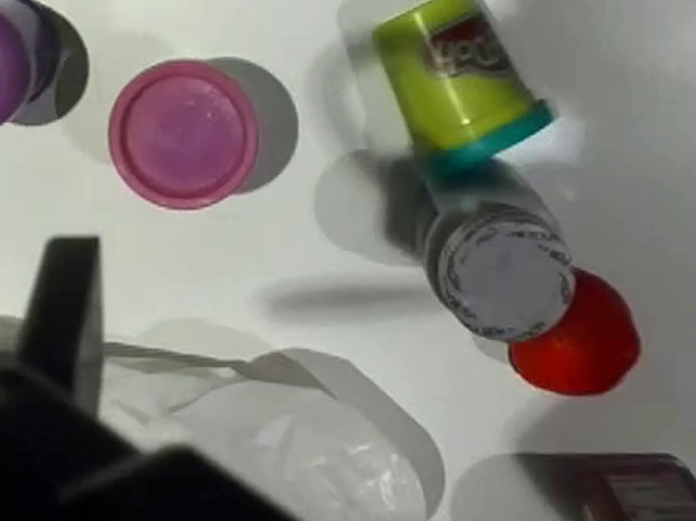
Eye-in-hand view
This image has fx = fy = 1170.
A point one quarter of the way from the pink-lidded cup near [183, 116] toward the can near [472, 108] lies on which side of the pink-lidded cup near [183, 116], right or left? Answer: Right
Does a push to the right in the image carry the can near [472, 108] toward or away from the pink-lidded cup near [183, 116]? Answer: Away from
